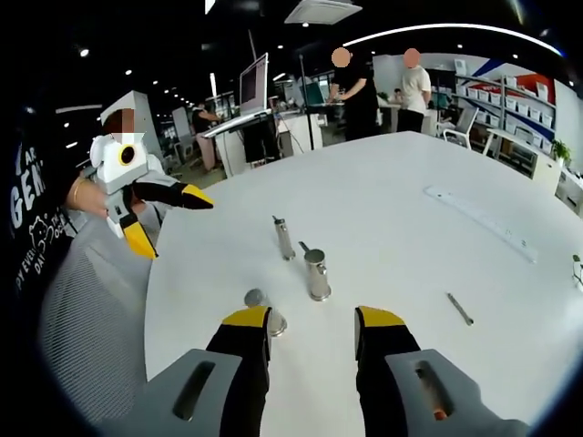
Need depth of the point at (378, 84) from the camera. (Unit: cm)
376.9 cm.
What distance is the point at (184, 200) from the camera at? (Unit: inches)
8.3 in.
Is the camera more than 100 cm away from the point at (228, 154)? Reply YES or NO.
YES.
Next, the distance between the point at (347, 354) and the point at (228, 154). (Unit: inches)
78.2 in.
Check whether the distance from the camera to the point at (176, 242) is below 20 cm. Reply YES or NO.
NO.
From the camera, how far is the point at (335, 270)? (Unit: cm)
23.7 cm.
